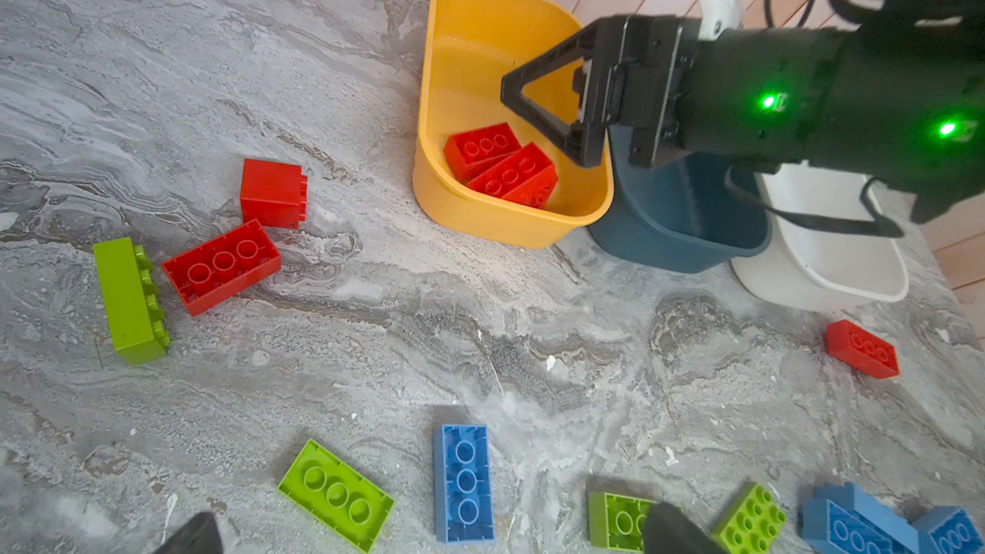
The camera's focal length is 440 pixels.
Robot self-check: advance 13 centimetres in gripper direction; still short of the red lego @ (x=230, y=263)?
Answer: yep
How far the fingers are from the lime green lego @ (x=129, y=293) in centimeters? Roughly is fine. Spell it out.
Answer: twenty-three centimetres
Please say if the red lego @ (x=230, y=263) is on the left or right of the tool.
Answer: left
